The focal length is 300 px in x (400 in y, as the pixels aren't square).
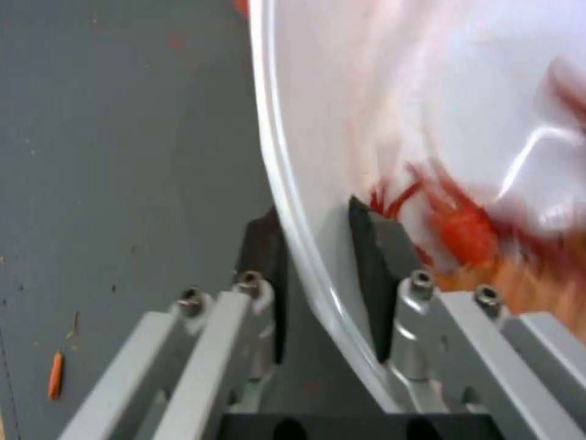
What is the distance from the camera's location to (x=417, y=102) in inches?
6.22

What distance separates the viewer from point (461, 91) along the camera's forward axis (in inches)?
6.13

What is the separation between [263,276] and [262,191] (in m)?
0.095

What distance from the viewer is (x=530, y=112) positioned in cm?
15.2

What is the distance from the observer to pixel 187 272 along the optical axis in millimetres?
162

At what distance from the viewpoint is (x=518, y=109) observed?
153 millimetres

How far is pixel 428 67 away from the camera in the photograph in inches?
6.11

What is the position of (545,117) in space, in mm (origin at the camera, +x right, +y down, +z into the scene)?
(128, -39, 149)

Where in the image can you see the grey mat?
(122, 153)

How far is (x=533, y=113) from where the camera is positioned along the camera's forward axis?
15.1cm

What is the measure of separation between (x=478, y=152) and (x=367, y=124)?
0.198 ft

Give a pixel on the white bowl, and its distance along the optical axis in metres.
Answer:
(428, 110), 0.158 metres

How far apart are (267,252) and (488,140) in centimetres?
13.2

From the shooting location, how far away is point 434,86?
15.7cm

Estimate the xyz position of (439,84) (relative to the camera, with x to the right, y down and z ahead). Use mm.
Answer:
(78, -54, 156)
